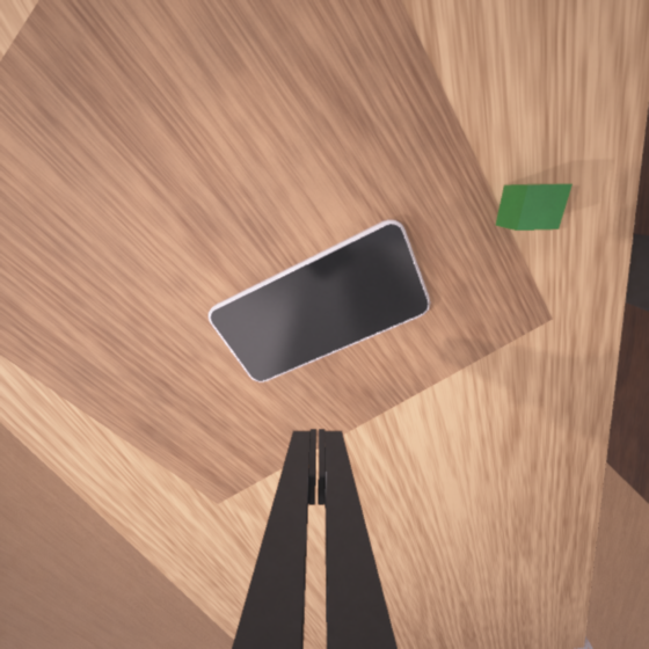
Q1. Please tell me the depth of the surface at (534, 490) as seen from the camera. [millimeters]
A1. Roughly 323 millimeters

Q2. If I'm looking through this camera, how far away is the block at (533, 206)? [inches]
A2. Roughly 6.8 inches

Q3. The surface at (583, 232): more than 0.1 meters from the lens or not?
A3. Yes

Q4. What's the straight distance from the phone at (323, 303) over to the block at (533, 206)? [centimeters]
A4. Roughly 14.2 centimeters

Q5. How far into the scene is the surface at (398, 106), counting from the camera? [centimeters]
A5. Roughly 17.2 centimeters

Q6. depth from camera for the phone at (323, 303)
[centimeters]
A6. Roughly 21.8 centimeters

